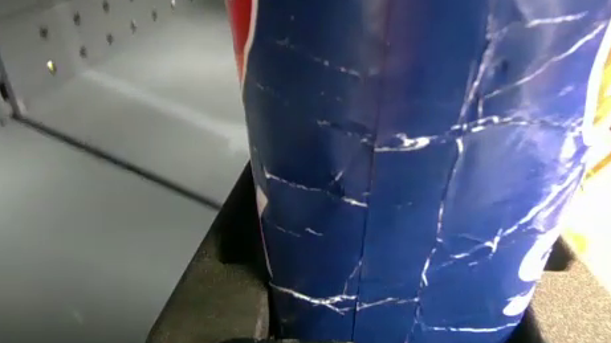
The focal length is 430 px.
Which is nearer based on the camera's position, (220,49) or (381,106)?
(381,106)

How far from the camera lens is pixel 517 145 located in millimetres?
53

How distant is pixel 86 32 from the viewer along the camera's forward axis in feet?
0.961

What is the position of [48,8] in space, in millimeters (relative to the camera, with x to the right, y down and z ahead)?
(-150, -95, 260)

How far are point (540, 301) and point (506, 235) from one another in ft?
0.089

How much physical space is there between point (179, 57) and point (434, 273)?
0.297 m

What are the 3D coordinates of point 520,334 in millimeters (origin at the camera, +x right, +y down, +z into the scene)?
(41, 31, 79)

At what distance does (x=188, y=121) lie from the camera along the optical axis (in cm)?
27.1

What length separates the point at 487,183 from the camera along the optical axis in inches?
2.25

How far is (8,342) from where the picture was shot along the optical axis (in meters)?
0.166

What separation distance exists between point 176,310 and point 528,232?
0.061 m

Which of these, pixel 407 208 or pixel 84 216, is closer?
pixel 407 208

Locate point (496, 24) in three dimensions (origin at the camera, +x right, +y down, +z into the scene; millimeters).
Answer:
(20, -16, 44)

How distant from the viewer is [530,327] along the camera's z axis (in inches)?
3.02

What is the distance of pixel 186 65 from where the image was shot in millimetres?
316

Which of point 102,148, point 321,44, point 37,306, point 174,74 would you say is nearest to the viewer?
point 321,44

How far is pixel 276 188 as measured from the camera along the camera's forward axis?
65 mm

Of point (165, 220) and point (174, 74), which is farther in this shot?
point (174, 74)

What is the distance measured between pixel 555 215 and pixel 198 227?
0.180 m

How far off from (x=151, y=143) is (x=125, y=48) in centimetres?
11.6

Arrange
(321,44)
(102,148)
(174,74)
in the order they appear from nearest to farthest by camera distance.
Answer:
(321,44) → (102,148) → (174,74)

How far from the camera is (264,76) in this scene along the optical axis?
0.055 m
